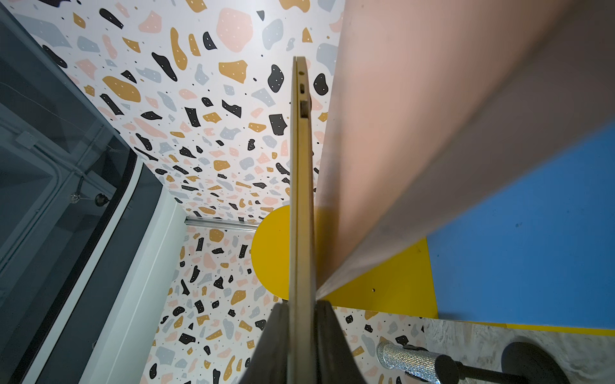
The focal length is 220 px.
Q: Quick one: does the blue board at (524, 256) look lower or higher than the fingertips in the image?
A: The blue board at (524, 256) is higher in the image.
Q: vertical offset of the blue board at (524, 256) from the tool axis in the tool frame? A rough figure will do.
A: Move 10 centimetres down.
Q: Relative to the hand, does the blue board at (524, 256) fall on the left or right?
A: The blue board at (524, 256)? right.
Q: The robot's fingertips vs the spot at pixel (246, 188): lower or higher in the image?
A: The robot's fingertips are lower in the image.
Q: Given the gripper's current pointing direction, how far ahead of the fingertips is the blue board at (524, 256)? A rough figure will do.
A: Around 15 centimetres forward.
